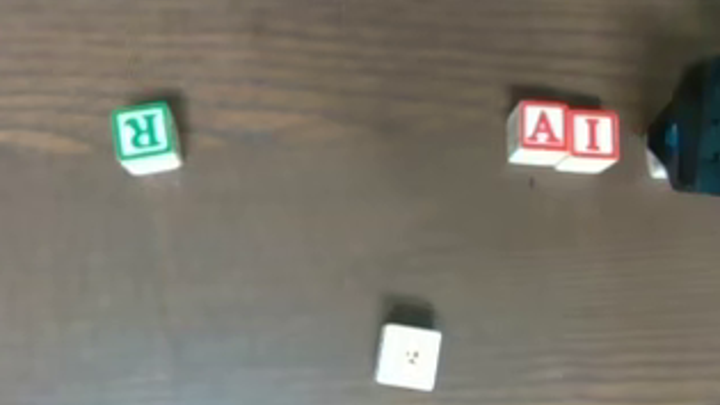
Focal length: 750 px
(1) Distance of the block seen at (545,133) relative to the point at (396,266)?
Solution: Approx. 0.116 m
(2) Could you tell me how far apart the point at (248,337) and the point at (520,145) really are?
Solution: Approx. 0.189 m
(3) Please report the distance between the lens and the block seen at (545,133).
Solution: Approx. 0.425 m
(4) Could you tell me how far apart the point at (193,218) and the point at (460,72) really are?
Solution: Approx. 0.184 m
(5) Could you work out the distance between the point at (145,12) and the point at (497,94)?
Solution: Approx. 0.220 m
